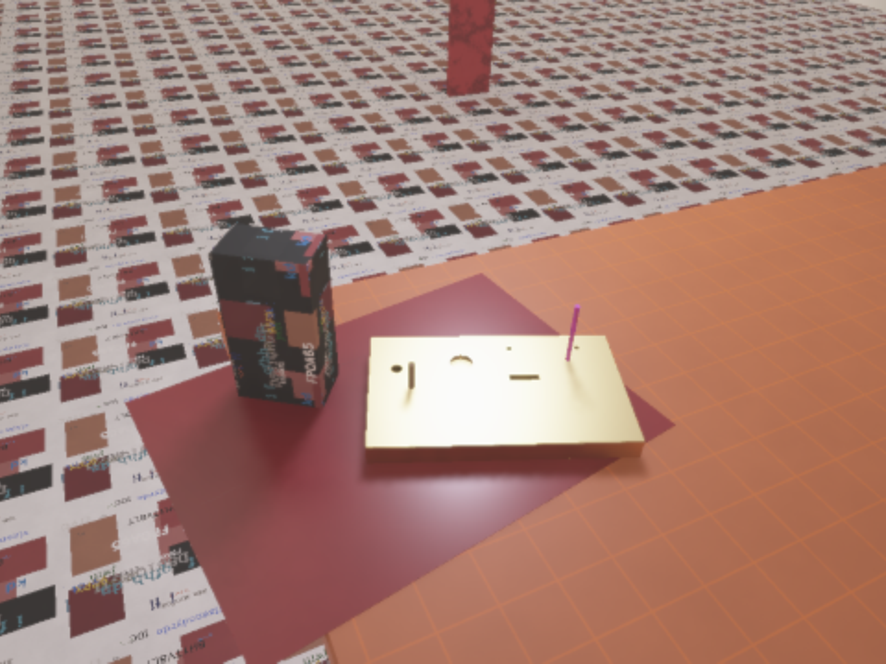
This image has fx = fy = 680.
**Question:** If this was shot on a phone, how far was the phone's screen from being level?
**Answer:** 52°

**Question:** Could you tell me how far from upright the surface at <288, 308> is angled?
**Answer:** 0°

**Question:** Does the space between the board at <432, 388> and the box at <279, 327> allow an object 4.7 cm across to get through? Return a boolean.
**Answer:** False

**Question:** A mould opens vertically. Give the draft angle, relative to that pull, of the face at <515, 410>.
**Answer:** 90°

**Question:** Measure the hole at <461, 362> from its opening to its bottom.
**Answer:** 0.5 cm

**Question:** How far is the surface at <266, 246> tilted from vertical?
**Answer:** 90°

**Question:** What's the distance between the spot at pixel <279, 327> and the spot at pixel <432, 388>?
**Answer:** 12.0 cm

